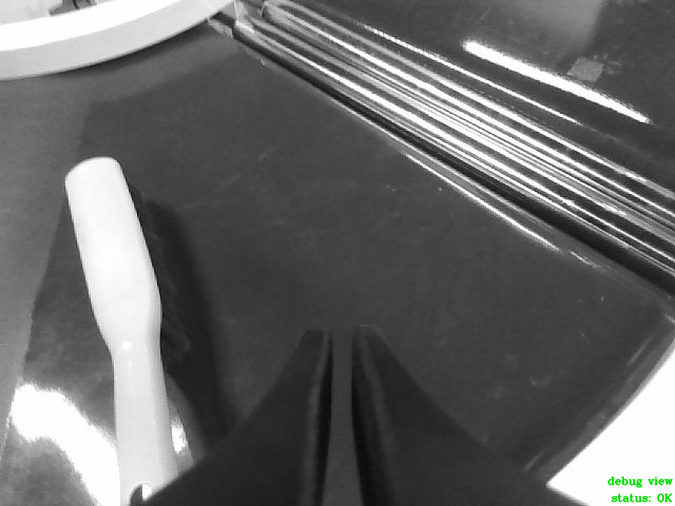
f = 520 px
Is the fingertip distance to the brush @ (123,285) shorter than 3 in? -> no
